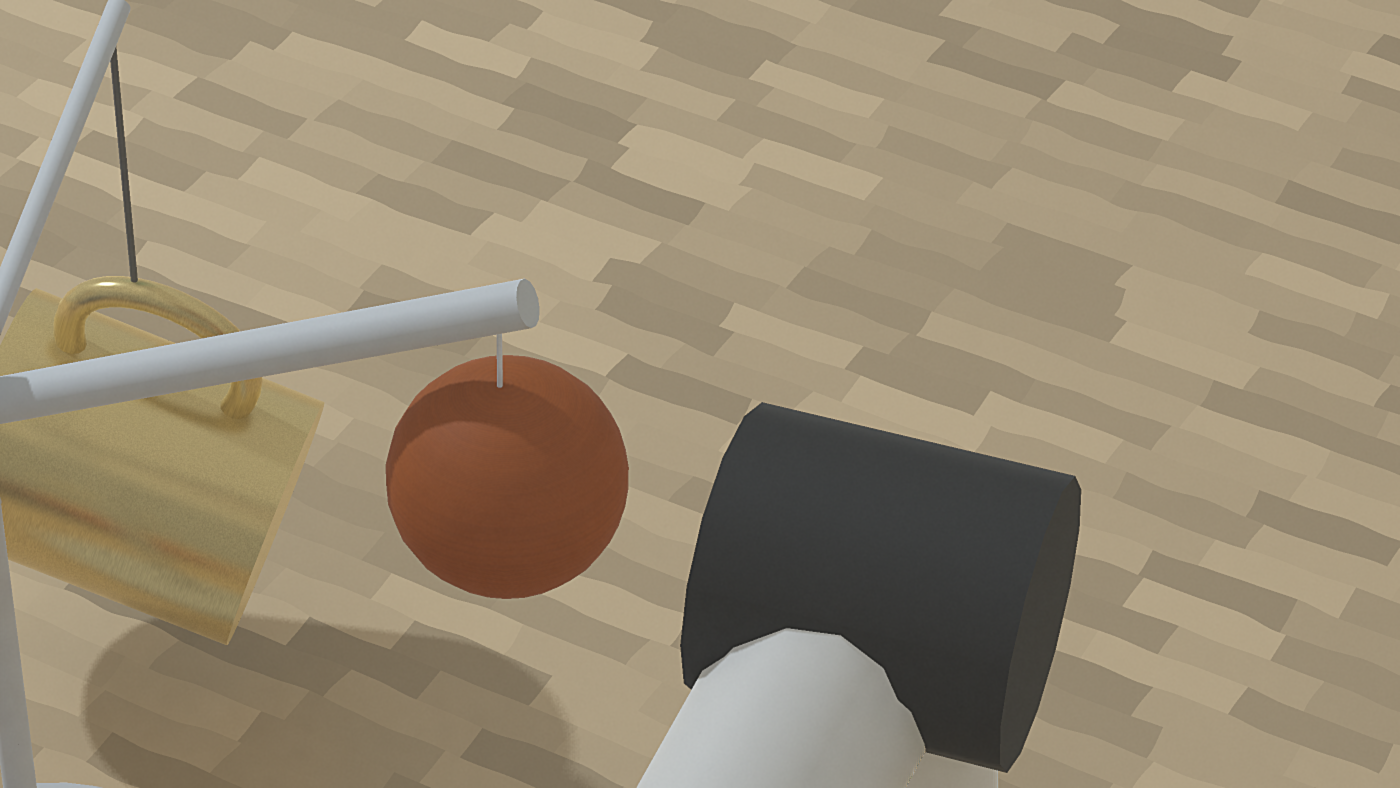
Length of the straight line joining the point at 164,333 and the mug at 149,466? About 0.24 m.
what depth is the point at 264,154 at About 1.57 m.
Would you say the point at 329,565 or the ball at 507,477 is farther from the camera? The point at 329,565.
